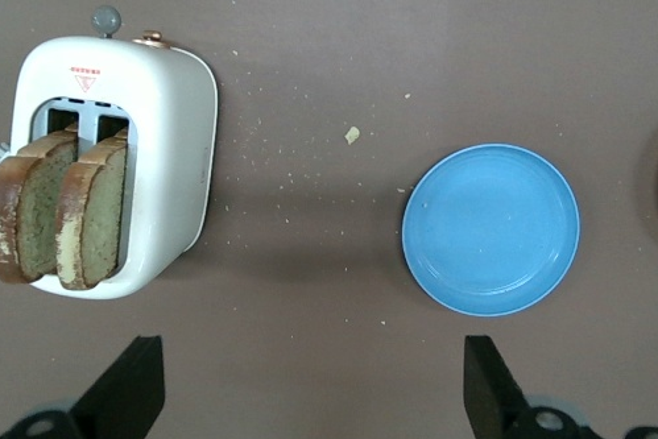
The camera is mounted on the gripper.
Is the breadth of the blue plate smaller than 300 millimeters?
yes
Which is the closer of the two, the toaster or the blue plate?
toaster
